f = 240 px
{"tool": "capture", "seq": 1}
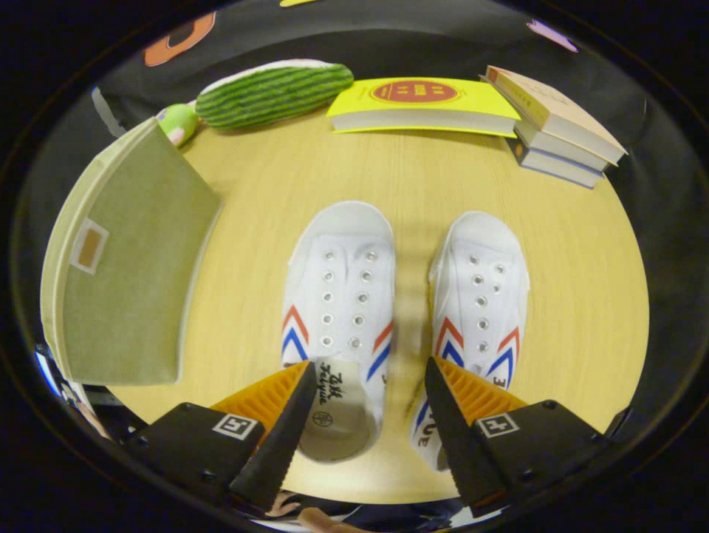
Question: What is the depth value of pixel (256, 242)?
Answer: The camera is 0.232 m from pixel (256, 242).

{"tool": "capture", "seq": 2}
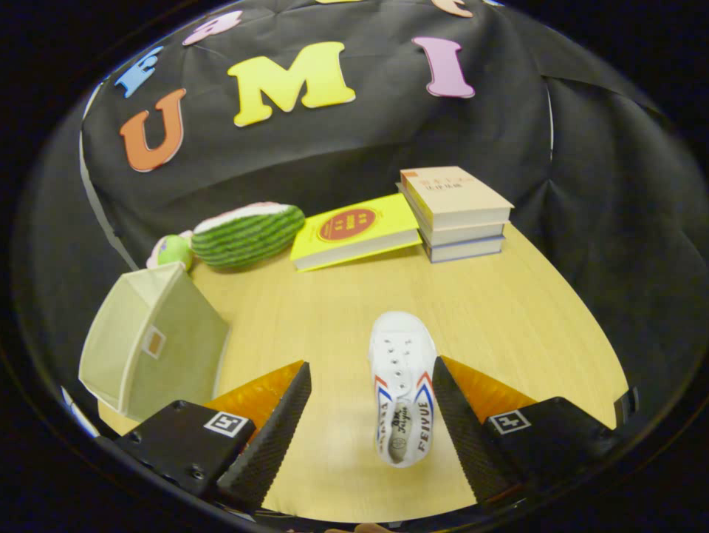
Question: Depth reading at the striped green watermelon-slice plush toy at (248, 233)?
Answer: The depth is 0.465 m.

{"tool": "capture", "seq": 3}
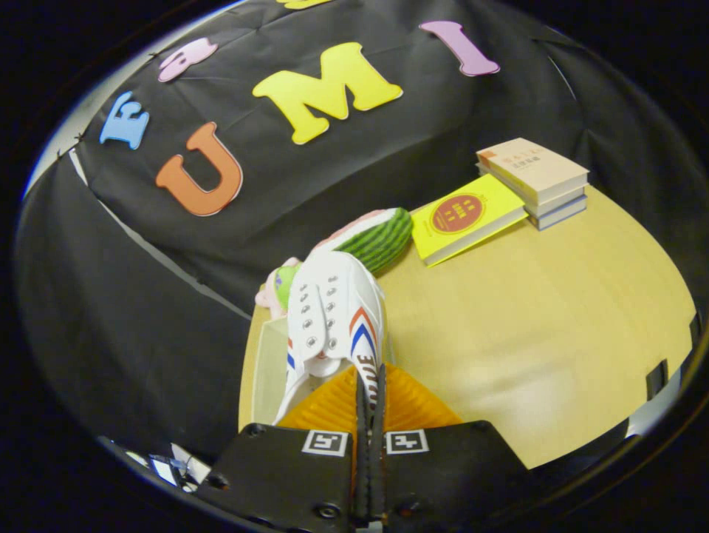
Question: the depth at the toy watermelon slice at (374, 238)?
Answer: 0.513 m.

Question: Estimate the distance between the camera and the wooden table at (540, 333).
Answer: It's about 0.286 m away.

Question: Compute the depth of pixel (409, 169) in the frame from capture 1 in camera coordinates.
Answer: It's roughly 0.252 m from the lens.

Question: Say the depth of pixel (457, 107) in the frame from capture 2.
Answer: Somewhere near 0.519 m.

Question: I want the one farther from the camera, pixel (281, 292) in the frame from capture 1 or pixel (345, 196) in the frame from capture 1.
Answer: Pixel (345, 196) in the frame from capture 1 is further.

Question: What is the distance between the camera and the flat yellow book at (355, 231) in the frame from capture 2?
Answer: Depth: 0.473 m.

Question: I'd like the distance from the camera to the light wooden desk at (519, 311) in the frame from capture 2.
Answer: Roughly 0.323 m.

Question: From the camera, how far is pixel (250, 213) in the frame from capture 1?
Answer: Approximately 0.246 m.

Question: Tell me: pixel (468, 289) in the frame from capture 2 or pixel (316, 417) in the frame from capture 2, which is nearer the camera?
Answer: Pixel (316, 417) in the frame from capture 2, I think.

